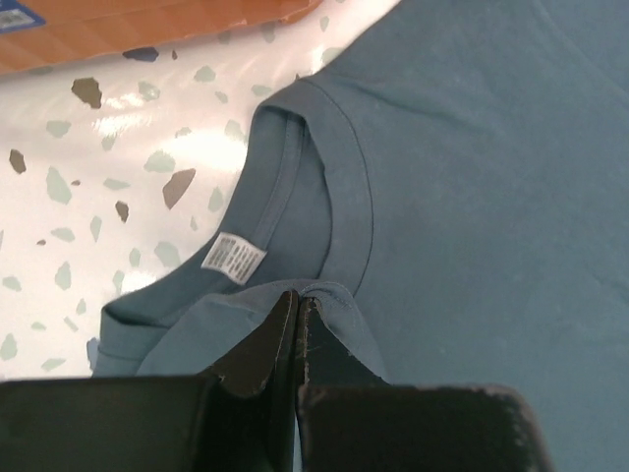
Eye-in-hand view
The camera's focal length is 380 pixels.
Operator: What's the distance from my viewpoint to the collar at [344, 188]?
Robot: 23.2 centimetres
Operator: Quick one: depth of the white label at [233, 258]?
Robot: 23.3 centimetres
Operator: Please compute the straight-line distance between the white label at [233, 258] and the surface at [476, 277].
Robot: 15.3 centimetres
